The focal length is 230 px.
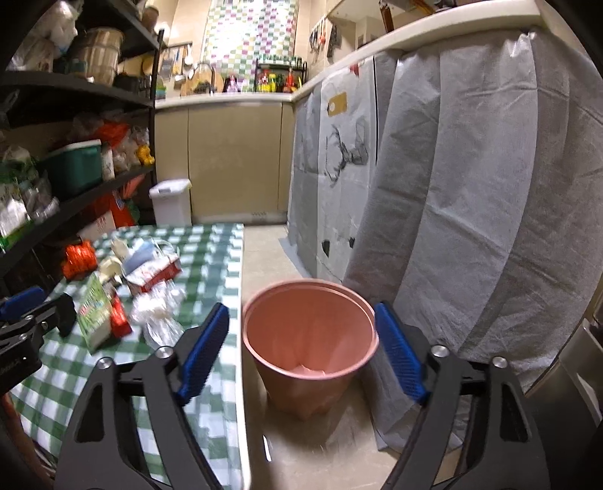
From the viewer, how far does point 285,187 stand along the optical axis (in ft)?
4.610

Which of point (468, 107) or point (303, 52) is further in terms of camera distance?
point (303, 52)

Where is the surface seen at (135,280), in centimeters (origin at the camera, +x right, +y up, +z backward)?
(-29.9, -6.0, -33.7)

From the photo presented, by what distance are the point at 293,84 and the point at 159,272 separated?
1.690 m

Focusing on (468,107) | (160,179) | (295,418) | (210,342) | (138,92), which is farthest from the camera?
(160,179)

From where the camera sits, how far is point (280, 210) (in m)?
1.483

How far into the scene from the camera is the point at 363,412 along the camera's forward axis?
0.464 m

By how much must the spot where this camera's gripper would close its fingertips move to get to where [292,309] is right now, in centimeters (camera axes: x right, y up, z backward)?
(-2.1, -10.5, -38.6)

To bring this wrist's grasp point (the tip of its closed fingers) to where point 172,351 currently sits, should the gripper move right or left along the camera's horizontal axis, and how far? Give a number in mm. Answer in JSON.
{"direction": "left", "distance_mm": 50}

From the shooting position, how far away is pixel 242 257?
520 mm

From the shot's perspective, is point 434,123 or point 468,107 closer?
point 468,107

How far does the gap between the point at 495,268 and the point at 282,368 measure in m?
0.557

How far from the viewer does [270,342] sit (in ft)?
1.645

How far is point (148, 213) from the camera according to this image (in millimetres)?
1181

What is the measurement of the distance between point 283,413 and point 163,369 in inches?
21.07

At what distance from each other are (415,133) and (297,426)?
659 mm

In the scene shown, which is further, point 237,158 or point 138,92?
point 237,158

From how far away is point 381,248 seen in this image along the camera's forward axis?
42.0cm

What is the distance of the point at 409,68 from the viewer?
0.290 m

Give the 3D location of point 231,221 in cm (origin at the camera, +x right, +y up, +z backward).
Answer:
(-44.8, 16.3, -144.2)

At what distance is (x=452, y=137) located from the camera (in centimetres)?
26.0

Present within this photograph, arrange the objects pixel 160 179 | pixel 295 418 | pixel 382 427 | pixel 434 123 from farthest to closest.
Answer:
pixel 160 179 → pixel 295 418 → pixel 382 427 → pixel 434 123

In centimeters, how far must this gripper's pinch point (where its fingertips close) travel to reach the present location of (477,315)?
23.9

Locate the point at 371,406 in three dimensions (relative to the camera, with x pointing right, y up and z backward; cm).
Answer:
(17.1, -38.7, -44.5)

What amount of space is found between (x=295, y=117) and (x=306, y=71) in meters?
0.689

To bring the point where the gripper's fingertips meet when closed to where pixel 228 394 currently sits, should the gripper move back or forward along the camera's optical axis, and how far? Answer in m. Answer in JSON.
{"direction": "forward", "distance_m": 0.092}

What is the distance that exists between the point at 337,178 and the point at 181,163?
1.010 m
